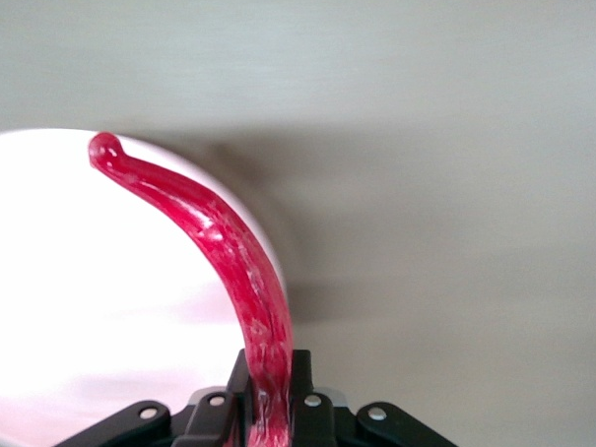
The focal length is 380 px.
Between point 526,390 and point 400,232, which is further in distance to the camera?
point 526,390

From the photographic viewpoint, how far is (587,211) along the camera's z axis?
0.779ft

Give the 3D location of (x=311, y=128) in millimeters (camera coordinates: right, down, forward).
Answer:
(8, -52, 209)

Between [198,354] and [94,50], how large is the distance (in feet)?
0.576

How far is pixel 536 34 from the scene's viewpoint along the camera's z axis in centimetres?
20.6

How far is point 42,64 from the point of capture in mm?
189

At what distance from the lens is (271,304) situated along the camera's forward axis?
13.0 cm

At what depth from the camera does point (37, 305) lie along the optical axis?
0.701 ft

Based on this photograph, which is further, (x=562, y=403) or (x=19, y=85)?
(x=562, y=403)

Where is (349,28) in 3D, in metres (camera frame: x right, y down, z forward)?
(0.026, -0.101, 0.197)

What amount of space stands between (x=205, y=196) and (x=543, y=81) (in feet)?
0.665

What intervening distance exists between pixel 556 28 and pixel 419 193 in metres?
0.113

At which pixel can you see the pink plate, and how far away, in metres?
(58,312), 0.216 metres

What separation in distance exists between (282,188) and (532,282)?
0.576 feet

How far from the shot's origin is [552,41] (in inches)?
8.17

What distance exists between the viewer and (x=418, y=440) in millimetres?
97

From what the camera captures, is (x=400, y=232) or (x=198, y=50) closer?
(x=198, y=50)

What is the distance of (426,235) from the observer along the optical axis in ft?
0.763
